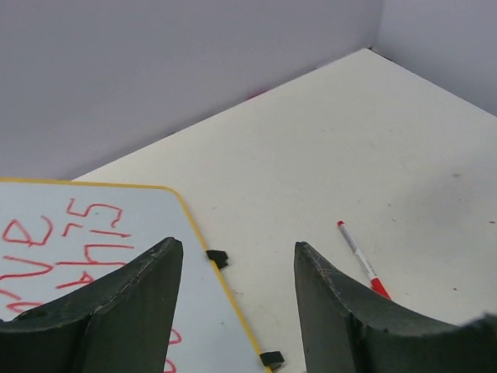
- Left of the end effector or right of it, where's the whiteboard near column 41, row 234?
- left
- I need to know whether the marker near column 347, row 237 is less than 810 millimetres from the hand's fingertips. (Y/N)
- Y
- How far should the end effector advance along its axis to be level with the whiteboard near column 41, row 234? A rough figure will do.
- 14 centimetres
